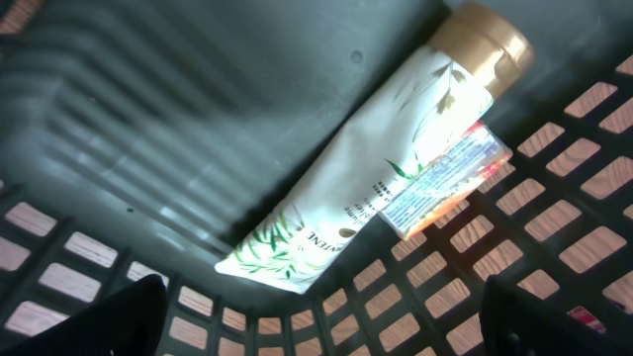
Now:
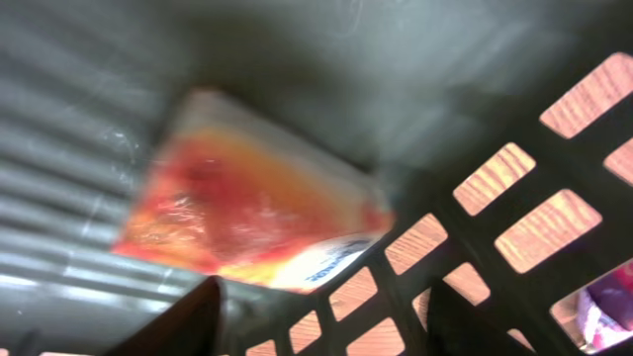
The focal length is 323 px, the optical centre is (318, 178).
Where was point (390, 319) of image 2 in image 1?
[392, 285]
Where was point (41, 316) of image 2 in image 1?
[180, 265]
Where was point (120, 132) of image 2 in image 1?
[277, 160]
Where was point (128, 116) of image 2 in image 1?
[284, 154]
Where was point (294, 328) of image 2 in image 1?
[326, 301]
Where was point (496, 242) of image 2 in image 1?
[450, 240]
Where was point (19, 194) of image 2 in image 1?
[213, 184]
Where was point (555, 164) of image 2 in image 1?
[477, 204]
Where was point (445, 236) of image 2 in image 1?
[425, 239]
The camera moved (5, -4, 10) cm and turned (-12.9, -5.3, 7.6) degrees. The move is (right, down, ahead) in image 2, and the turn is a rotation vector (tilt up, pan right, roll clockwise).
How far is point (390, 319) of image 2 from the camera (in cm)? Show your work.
In image 1: (392, 285)
Lens distortion: small
With the camera's turn undone = (392, 285) rotated by (12.9, 5.3, -7.6) degrees = (429, 198)
Parallax in y = 198 - 319 = -121 px
Pixels from centre = 198 - 178 = 20 px
Depth = (focal length × move down - pixels from centre × move ahead) / parallax = (323 × (-4) - 20 × 10) / (-121) = (-1292 - 200) / (-121) = -1492 / (-121) = 12.3 cm
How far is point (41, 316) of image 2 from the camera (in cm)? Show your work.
In image 1: (180, 265)
Lens distortion: small
With the camera's turn undone = (180, 265) rotated by (12.9, 5.3, -7.6) degrees = (226, 203)
Parallax in x = 226 - 41 = 185 px
Pixels from centre = 226 - 318 = -92 px
Depth = (focal length × move right - pixels from centre × move ahead) / parallax = (323 × 5 - (-92) × 10) / 185 = (1615 - (-920)) / 185 = 2535 / 185 = 13.7 cm
